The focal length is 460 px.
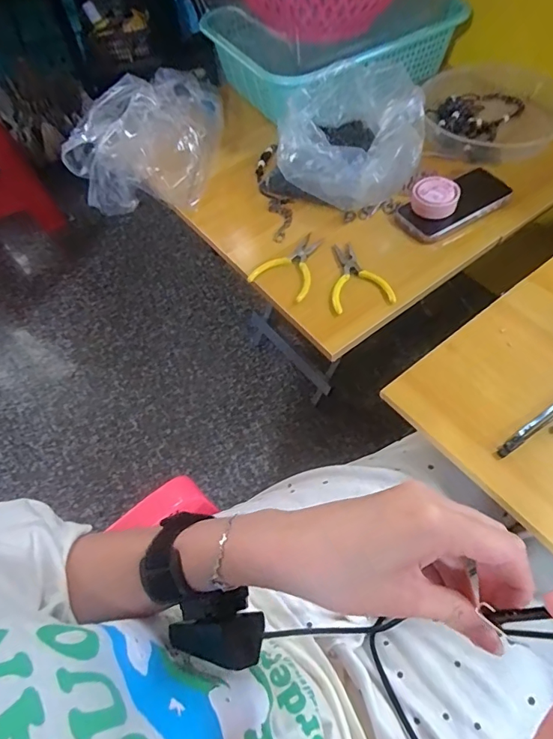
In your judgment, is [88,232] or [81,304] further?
[88,232]

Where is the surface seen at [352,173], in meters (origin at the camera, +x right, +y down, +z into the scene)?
(0.100, -0.254, 0.615)

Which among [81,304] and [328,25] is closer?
[328,25]

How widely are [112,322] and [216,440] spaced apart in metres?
0.462

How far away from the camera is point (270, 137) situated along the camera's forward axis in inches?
29.39

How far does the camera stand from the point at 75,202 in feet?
5.053

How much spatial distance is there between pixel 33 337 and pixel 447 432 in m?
1.132

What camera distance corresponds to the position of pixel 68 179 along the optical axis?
4.997ft

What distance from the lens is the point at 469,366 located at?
471 mm

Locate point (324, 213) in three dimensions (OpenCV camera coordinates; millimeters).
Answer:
(68, -215, 653)

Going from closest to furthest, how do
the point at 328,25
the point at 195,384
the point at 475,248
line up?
the point at 475,248
the point at 328,25
the point at 195,384

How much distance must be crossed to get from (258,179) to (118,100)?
231 mm

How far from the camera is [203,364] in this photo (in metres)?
1.145

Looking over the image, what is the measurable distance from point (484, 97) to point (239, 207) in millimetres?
464

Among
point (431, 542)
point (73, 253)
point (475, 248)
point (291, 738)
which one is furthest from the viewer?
point (73, 253)

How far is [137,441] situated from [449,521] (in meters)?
0.909

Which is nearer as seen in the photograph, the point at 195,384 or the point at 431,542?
the point at 431,542

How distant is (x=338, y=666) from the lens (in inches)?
16.65

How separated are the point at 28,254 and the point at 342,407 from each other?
3.377 feet

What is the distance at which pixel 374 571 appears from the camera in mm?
223

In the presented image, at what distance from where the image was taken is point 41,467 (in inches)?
40.32

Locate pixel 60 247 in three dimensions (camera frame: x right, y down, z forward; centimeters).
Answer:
(-64.3, -35.8, 140.8)

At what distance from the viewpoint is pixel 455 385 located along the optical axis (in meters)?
0.460
